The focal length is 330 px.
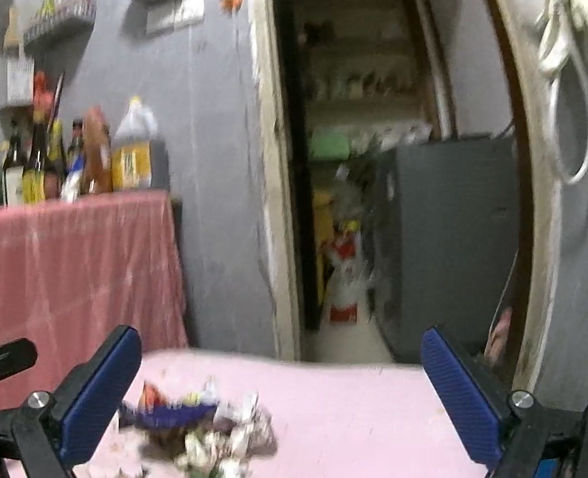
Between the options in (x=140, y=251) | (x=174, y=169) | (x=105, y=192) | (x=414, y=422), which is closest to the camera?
(x=414, y=422)

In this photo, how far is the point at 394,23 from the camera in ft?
5.645

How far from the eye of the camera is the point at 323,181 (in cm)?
171.2

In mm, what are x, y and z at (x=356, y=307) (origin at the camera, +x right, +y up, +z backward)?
(321, -347, -1630)

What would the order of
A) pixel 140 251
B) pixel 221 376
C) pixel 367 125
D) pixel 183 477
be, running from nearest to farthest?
1. pixel 183 477
2. pixel 221 376
3. pixel 140 251
4. pixel 367 125

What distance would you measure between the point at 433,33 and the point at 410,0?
1.032 ft

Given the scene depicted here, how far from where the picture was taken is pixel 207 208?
73.8 centimetres

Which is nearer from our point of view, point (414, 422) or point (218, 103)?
point (414, 422)

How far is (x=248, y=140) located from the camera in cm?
70.7

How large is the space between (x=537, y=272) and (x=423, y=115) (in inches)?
54.71

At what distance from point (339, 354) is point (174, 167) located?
1014 mm

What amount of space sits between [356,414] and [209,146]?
2.074 feet

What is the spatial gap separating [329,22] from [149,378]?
2163 millimetres

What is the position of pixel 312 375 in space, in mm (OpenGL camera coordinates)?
(23, -162, -366)

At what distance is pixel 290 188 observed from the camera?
78.0 centimetres

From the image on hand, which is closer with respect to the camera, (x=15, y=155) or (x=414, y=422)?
(x=414, y=422)

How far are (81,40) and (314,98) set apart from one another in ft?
4.615

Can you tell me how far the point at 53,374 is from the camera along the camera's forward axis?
0.311 m

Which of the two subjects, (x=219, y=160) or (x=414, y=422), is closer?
(x=414, y=422)

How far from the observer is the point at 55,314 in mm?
333

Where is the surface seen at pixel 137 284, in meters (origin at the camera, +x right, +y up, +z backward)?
(-0.278, -0.083, -0.534)

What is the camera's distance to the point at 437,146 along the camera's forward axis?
0.977m

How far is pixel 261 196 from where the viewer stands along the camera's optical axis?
2.379ft
